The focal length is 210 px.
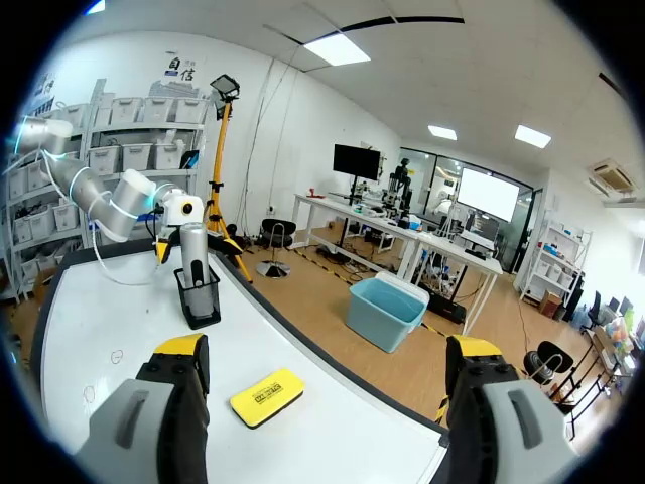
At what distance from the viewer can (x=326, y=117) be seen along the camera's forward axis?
3.100 meters

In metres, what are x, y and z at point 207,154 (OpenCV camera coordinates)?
(-1.389, -1.061, 1.993)

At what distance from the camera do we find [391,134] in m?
4.844

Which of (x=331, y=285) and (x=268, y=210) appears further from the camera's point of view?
(x=268, y=210)

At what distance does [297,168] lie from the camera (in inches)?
122.24

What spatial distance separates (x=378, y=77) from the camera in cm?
222.8

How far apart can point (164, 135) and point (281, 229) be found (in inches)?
55.70

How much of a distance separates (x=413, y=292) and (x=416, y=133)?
178.70 inches

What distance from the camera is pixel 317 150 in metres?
3.275

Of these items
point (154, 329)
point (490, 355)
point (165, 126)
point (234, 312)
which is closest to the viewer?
point (490, 355)

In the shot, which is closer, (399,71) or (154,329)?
(154,329)

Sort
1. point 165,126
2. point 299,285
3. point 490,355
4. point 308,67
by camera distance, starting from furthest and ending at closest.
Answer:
point 308,67 > point 299,285 > point 165,126 > point 490,355

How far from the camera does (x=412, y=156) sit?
17.437ft

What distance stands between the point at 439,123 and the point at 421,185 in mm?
2234

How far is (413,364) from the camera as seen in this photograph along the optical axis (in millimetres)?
1271

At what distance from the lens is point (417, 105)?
2.808 metres

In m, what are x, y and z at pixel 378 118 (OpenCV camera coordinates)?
(1.162, -2.949, 4.140)

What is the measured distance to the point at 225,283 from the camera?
503 mm

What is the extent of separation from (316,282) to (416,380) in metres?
1.362

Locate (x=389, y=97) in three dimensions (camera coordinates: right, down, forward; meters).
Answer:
(1.050, -2.546, 2.849)

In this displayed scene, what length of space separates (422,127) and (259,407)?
5.157 m

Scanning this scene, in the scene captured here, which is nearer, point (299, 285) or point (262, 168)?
point (299, 285)

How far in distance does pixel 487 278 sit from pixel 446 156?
14.575 feet
